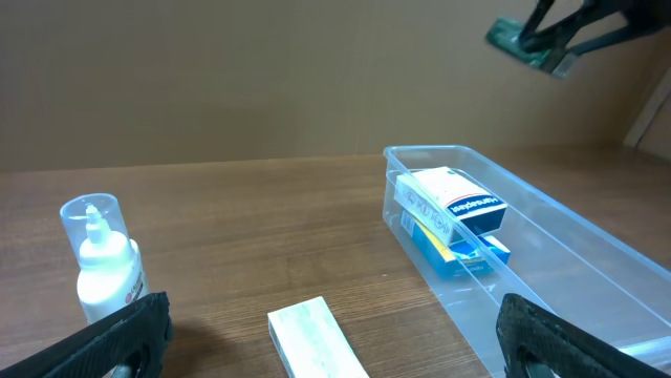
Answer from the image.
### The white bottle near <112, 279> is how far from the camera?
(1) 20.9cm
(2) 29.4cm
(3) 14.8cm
1

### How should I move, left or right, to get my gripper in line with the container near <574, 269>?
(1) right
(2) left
1

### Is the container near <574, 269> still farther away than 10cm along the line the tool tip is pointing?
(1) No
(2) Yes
2

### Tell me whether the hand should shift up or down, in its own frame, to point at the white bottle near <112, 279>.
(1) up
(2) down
2

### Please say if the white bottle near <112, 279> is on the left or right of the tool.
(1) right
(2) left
2

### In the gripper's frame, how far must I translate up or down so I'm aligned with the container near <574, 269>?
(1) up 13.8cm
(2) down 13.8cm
2

